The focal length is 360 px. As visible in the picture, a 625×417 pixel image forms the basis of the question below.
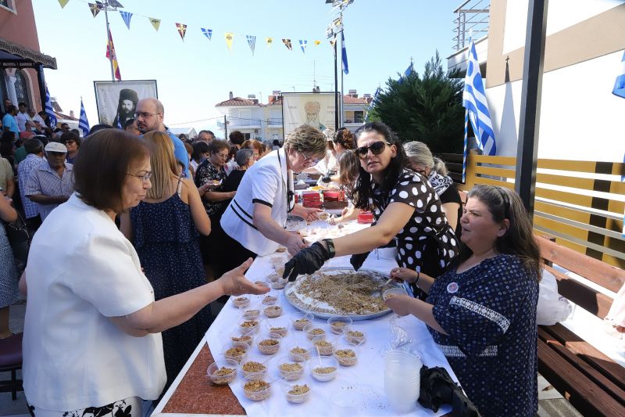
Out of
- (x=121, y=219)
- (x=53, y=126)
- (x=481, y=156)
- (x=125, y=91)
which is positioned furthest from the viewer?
(x=53, y=126)

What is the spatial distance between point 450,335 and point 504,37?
916 centimetres

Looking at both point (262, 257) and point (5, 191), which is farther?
point (5, 191)

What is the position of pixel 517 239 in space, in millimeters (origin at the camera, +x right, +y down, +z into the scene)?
(926, 138, 1635)

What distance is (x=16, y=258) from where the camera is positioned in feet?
11.2

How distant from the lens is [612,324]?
106 inches

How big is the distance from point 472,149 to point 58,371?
430 inches

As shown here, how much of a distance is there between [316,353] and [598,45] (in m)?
6.73

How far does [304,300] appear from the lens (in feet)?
6.82

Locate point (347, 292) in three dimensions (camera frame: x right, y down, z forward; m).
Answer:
(0.21, 0.50, 2.15)

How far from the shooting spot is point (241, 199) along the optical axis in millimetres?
3107

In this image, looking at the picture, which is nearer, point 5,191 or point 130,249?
point 130,249

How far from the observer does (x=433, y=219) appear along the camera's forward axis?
7.48ft

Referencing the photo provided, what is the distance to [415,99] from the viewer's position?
11203 millimetres

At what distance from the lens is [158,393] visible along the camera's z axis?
1444 millimetres

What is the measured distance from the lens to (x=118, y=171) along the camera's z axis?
1.28 meters

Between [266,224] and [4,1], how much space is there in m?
17.2

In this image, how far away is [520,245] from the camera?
5.34 feet

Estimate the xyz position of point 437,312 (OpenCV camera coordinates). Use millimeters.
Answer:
(534, 442, 1541)

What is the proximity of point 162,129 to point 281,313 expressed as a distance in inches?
104

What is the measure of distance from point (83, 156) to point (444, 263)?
6.61 feet

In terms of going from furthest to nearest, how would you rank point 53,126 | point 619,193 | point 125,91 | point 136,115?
point 53,126, point 125,91, point 619,193, point 136,115

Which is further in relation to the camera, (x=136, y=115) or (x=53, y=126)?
(x=53, y=126)
